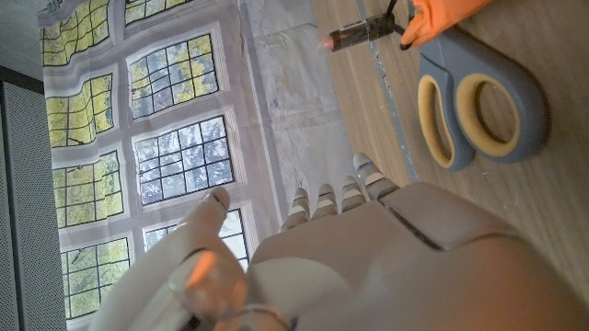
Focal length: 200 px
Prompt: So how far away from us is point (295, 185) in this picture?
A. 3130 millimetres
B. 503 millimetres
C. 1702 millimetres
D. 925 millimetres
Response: B

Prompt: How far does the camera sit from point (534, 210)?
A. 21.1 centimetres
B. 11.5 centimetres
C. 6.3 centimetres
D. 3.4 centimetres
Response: B

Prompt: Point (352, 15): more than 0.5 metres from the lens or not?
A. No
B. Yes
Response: A

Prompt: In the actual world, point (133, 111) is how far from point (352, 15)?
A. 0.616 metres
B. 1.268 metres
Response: A

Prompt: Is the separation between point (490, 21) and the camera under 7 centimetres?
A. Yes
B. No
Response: B

